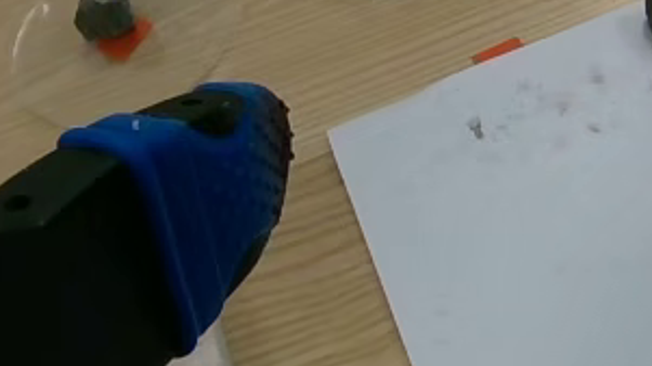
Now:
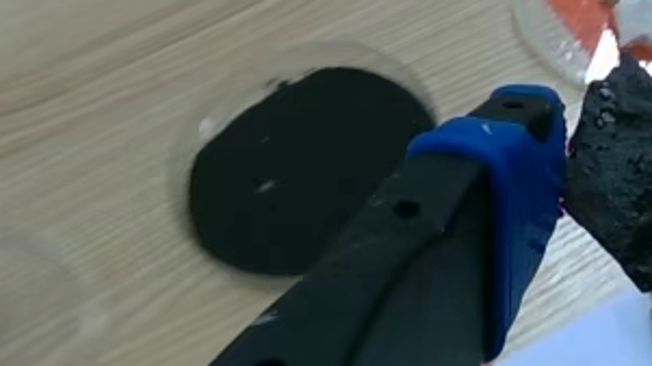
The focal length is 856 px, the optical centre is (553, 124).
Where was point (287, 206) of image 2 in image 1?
out of view
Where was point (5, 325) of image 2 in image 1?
[170, 3]
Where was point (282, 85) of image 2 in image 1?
out of view
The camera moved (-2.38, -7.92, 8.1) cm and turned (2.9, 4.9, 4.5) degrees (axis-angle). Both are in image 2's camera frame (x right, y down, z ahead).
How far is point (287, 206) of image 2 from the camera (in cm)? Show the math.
Same point in image 1: out of view, so can't triangulate
Depth by eye: about 27.0 cm
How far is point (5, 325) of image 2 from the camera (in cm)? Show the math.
Same point in image 1: (170, 3)
Lens distortion: too large to triangulate
Depth by eye: about 25.4 cm
